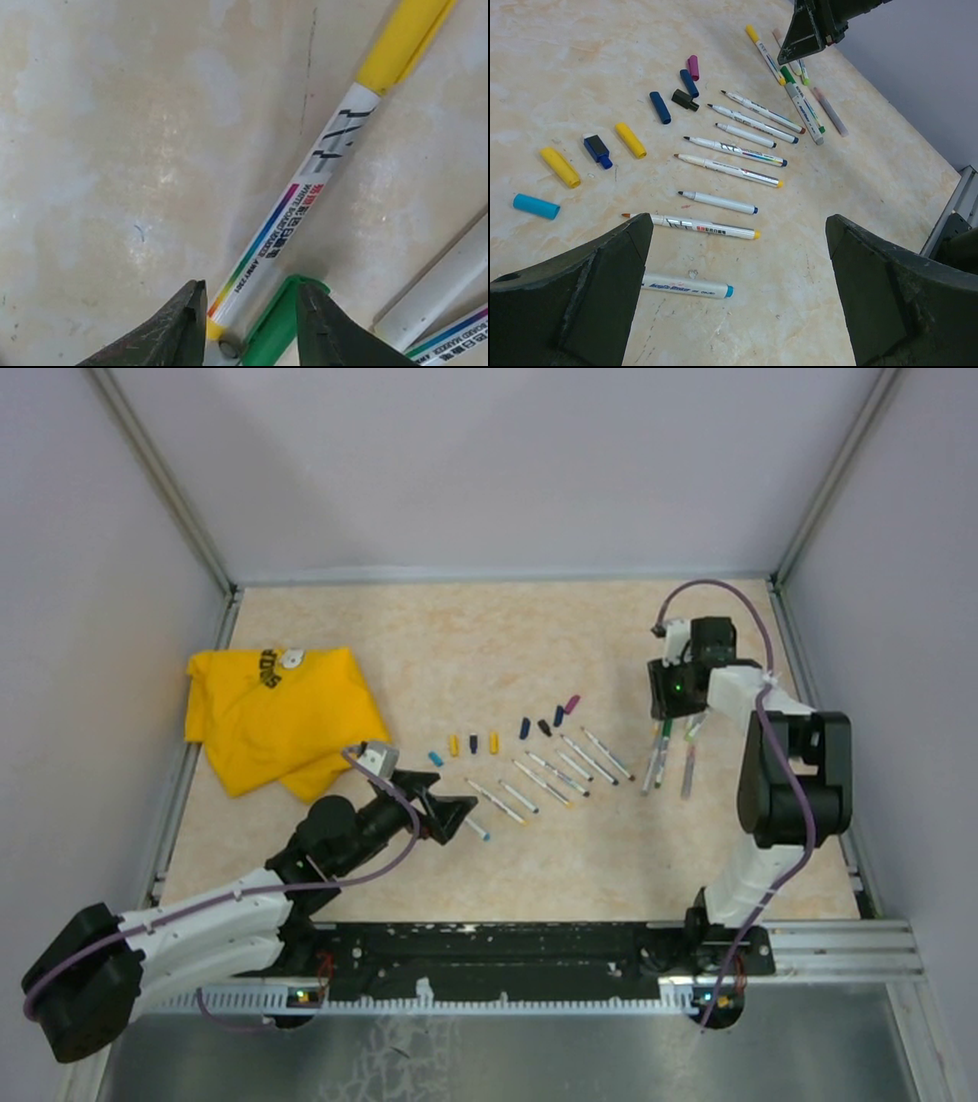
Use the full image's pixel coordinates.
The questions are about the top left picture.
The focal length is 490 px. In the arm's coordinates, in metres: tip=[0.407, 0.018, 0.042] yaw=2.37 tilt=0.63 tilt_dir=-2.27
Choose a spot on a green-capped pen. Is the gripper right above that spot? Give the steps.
Green-capped pen: pixel (271, 337)
Where the gripper would land: (256, 269)
Error right in the image ≈ 0.005 m
Error up in the image ≈ -0.026 m
Image right, in the arm's axes = (cos(yaw), sin(yaw)) = (cos(2.37), sin(2.37)) = (-0.717, 0.697)
Image up, in the arm's axes = (-sin(yaw), cos(yaw)) = (-0.697, -0.717)
Move = error right * image right + error up * image up = 0.005 * (-0.717, 0.697) + (-0.026) * (-0.697, -0.717) = (0.015, 0.022) m
Goal = tip + move = (0.407, 0.018) + (0.015, 0.022) = (0.422, 0.040) m
Distance to move = sqrt(0.015^2 + 0.022^2) = 0.027 m
Lined up (within 0.02 m)? 0.027 >= 0.02, so no
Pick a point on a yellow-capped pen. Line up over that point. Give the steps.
Yellow-capped pen: pixel (409, 18)
Where the gripper would land: (256, 269)
Error right in the image ≈ 0.044 m
Error up in the image ≈ 0.079 m
Image right, in the arm's axes = (cos(yaw), sin(yaw)) = (cos(2.37), sin(2.37)) = (-0.717, 0.697)
Image up, in the arm's axes = (-sin(yaw), cos(yaw)) = (-0.697, -0.717)
Move = error right * image right + error up * image up = 0.044 * (-0.717, 0.697) + 0.079 * (-0.697, -0.717) = (-0.087, -0.026) m
Goal = tip + move = (0.407, 0.018) + (-0.087, -0.026) = (0.320, -0.008) m
Distance to move = sqrt((-0.087)^2 + (-0.026)^2) = 0.091 m
Already lined up (within 0.02 m)? 0.091 >= 0.02, so no
